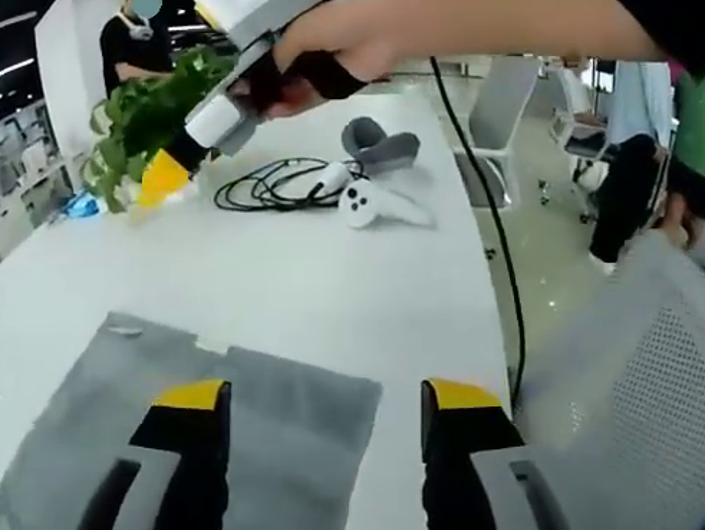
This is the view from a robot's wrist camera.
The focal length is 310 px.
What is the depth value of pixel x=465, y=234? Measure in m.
Close to 0.395 m.
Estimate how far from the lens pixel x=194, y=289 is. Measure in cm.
Roughly 34.0 cm.
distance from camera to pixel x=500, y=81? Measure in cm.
97.3 cm.
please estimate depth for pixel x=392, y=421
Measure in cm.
Close to 21.2 cm.
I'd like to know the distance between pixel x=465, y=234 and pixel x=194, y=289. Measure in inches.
Roughly 14.2 in in a straight line.
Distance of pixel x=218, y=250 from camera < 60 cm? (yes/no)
yes
